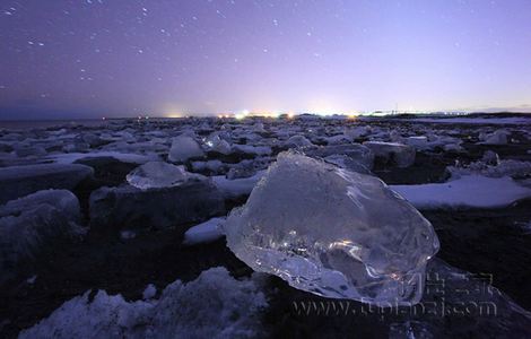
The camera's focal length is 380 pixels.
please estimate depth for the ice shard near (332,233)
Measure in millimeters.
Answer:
920 mm.
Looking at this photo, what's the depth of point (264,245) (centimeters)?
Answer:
97.1 cm.
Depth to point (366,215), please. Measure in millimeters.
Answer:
937 mm.
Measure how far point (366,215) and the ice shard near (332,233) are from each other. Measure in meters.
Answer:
0.098 m.
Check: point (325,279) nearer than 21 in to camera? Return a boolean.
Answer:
False
